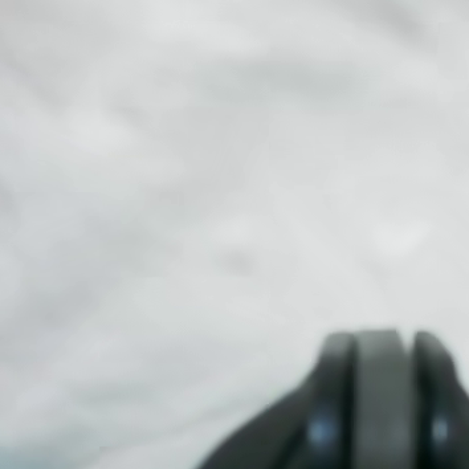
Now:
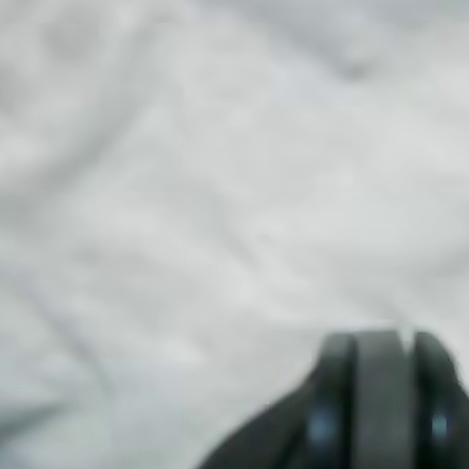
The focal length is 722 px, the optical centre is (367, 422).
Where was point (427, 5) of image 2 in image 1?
out of view
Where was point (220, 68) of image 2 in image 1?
out of view
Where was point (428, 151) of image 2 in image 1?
out of view
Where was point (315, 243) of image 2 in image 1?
out of view
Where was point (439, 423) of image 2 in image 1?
on the gripper
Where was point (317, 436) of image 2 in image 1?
on the gripper
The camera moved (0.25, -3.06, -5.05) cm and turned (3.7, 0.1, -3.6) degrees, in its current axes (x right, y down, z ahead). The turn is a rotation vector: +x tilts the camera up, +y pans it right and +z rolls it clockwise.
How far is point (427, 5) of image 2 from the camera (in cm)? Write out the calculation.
In image 1: out of view, so can't triangulate
Depth ≈ 15.6 cm
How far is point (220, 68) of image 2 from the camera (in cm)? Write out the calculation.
In image 1: out of view, so can't triangulate
Depth ≈ 17.6 cm
